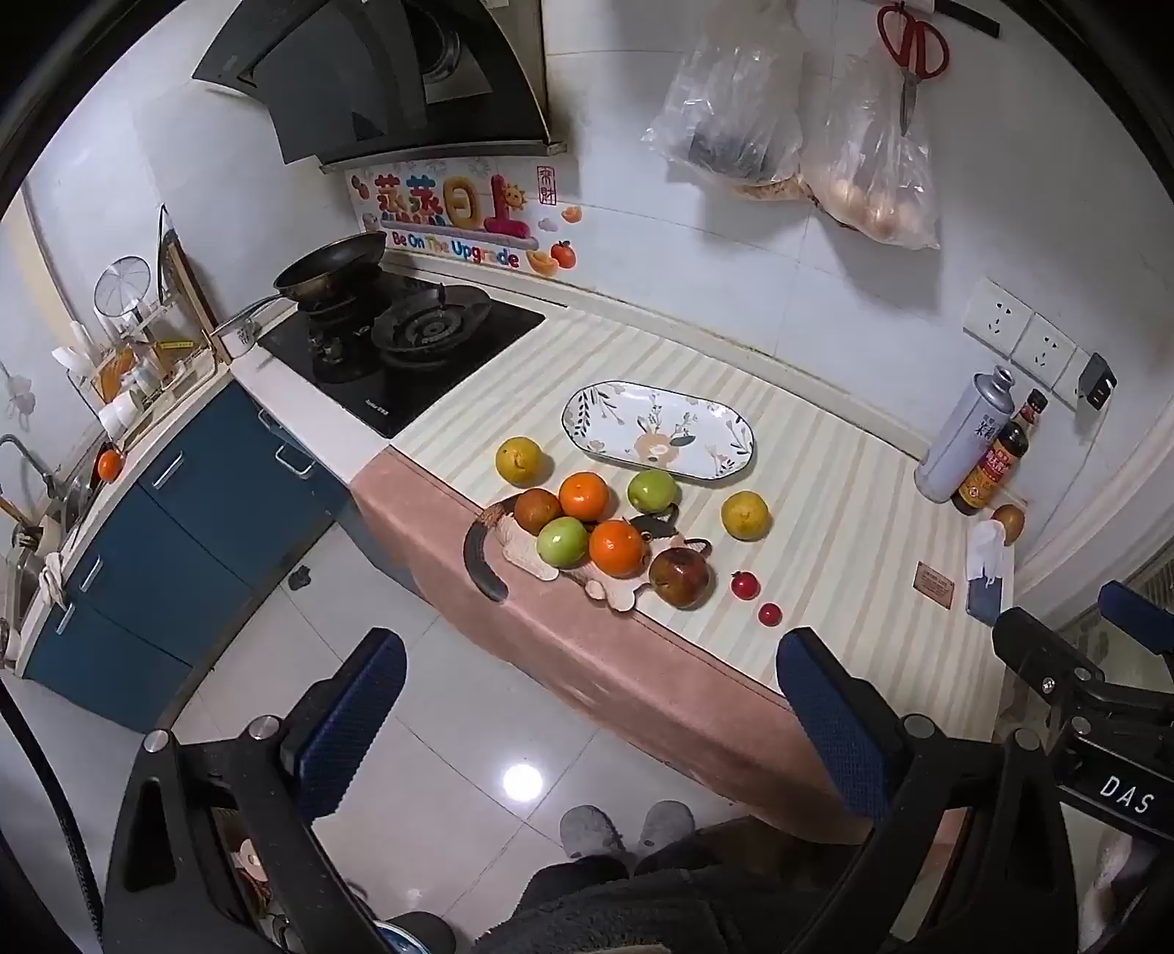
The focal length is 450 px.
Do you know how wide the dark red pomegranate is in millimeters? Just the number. 64
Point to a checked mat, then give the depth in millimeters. Not found.
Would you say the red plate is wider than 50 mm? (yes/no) Red plate not found.
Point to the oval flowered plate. (723, 456)
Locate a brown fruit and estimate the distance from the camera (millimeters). (536, 508), 528 mm
